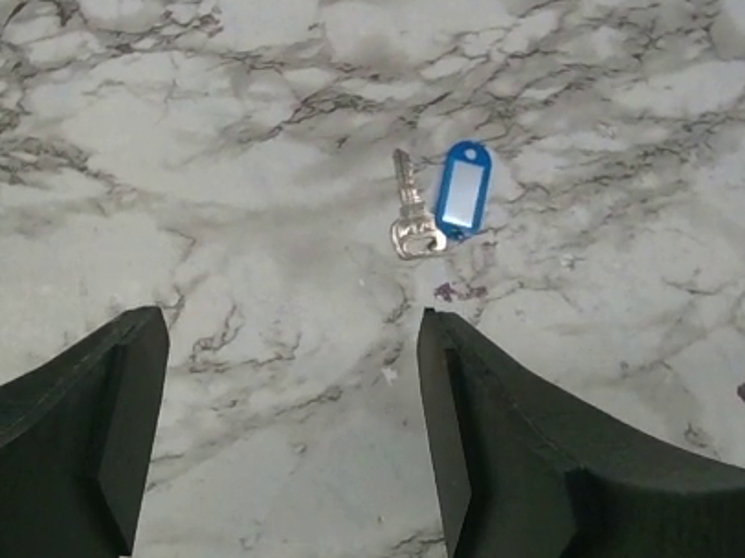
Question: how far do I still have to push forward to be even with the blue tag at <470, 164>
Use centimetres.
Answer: 17 cm

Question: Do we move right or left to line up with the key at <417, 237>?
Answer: Right

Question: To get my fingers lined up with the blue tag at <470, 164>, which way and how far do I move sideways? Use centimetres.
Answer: 8 cm to the right

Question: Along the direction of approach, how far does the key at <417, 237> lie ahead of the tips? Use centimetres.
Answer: 14 cm

